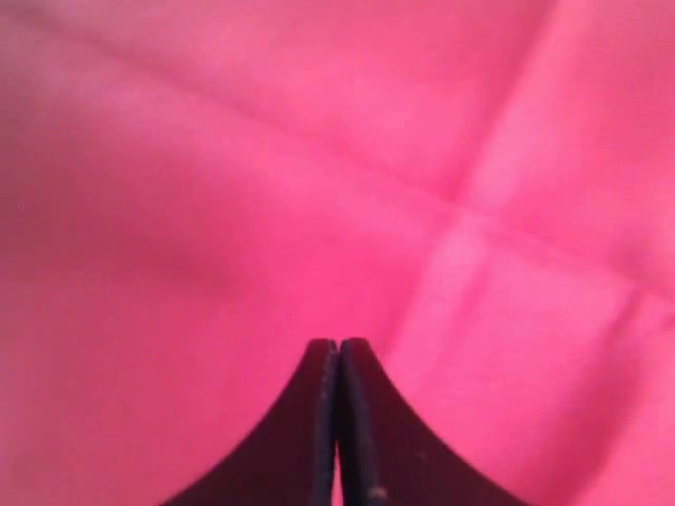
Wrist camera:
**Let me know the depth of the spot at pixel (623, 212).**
roughly 0.137 m

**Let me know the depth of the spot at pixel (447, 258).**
roughly 0.147 m

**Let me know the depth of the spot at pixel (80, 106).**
roughly 0.172 m

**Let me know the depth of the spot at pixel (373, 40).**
roughly 0.152 m

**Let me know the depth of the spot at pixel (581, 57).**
roughly 0.139 m

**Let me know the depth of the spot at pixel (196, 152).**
roughly 0.164 m

